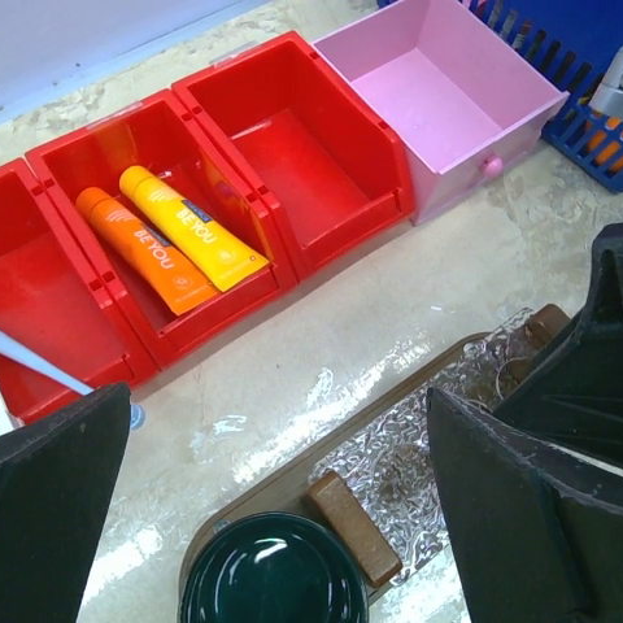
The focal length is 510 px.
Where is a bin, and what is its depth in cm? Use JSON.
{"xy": [270, 78], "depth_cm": 44.1}
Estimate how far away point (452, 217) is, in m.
0.46
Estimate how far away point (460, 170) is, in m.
0.40
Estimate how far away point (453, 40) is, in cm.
48.4
